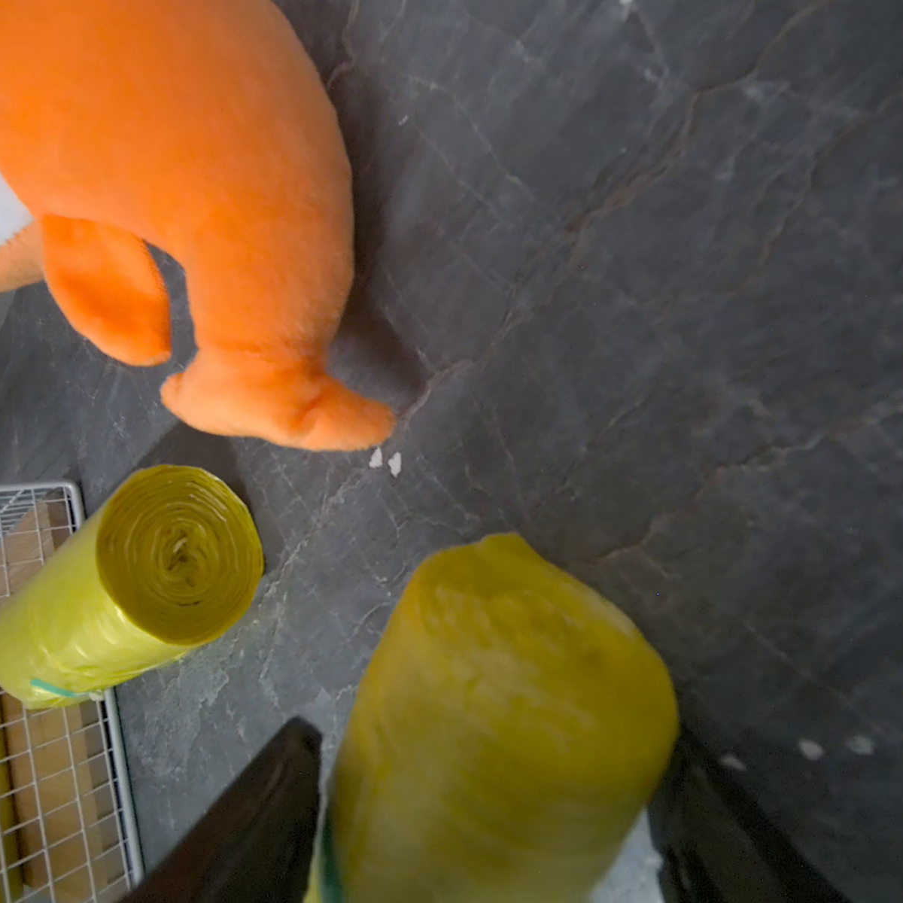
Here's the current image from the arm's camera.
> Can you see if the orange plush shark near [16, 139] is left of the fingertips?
yep
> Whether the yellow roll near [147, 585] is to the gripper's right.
nope
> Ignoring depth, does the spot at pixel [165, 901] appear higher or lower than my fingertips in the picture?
lower
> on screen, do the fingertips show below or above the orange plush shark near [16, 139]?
below
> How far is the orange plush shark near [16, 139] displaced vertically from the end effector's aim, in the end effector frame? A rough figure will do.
up: 4 inches
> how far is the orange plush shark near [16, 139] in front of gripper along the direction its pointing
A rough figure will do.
3 inches
